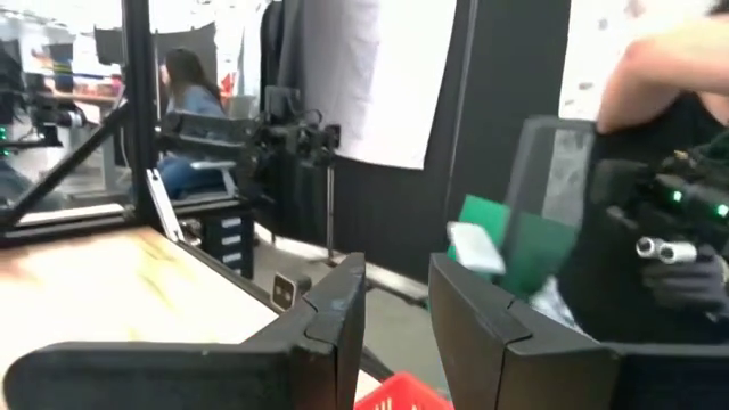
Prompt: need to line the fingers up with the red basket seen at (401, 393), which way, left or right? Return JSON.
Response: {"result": "right"}

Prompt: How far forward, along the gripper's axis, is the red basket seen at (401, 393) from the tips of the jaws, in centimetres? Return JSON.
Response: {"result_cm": 12.3}

